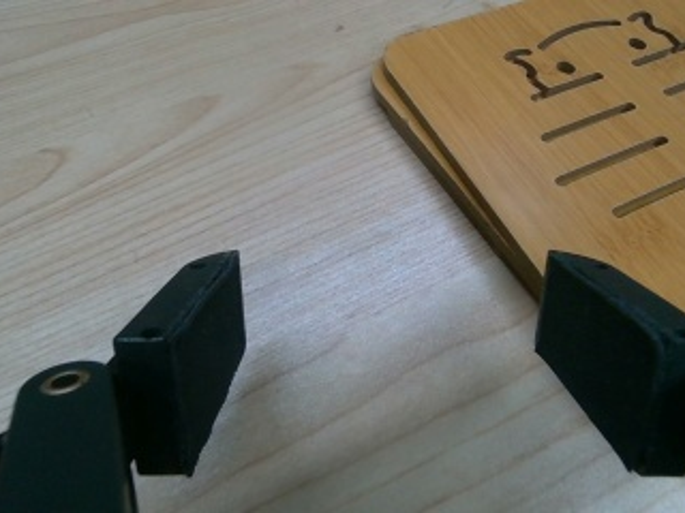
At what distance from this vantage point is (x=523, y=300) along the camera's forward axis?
0.12 m

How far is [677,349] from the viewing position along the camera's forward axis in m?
0.06

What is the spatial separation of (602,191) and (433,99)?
0.194ft

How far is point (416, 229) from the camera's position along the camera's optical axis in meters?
0.14

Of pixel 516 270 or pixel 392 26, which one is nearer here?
pixel 516 270

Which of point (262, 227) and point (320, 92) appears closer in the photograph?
point (262, 227)

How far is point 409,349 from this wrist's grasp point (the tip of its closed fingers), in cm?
1.8

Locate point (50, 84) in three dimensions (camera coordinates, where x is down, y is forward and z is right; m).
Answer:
(-0.059, 0.157, -0.099)

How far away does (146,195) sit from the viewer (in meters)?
0.14

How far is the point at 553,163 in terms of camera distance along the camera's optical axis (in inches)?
5.50

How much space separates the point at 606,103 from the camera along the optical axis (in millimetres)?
152

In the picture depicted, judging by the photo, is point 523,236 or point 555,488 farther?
point 523,236

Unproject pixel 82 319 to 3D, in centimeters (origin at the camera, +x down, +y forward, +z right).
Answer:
(1.6, 11.9, -6.7)

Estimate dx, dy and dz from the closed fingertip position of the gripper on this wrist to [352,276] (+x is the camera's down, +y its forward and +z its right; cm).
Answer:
(-0.2, 1.4, -0.8)

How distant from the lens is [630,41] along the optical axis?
6.61 inches

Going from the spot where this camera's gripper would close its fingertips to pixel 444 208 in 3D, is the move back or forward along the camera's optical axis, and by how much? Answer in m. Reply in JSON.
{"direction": "forward", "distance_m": 0.025}

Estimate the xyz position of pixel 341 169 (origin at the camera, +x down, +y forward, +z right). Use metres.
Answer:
(-0.027, 0.144, 0.000)

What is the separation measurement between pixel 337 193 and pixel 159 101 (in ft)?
0.23

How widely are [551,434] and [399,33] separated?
14.6cm

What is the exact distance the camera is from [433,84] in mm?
155

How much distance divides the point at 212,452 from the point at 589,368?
8.1 centimetres

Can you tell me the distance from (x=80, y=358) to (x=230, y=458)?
0.149 ft

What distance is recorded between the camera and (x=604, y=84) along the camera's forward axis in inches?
6.13

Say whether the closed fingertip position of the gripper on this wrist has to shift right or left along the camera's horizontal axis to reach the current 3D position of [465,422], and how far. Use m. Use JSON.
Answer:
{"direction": "right", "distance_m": 0.019}

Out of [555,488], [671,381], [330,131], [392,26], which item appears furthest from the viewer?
[392,26]

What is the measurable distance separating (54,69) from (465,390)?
0.17 metres

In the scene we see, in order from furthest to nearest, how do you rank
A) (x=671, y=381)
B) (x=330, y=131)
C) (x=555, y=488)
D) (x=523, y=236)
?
(x=330, y=131) → (x=523, y=236) → (x=555, y=488) → (x=671, y=381)
